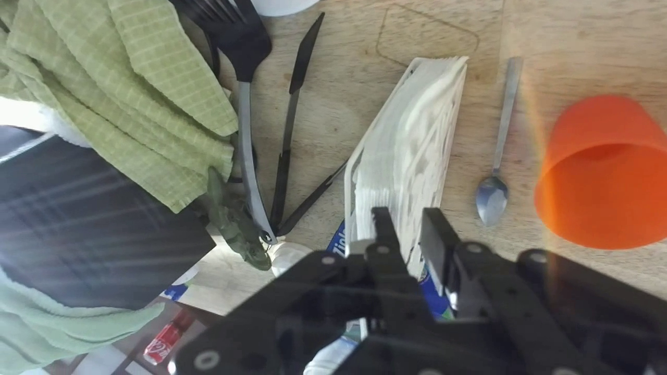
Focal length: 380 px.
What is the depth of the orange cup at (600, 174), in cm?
25.8
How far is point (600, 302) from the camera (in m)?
0.10
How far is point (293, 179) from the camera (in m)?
0.44
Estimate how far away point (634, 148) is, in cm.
26.5
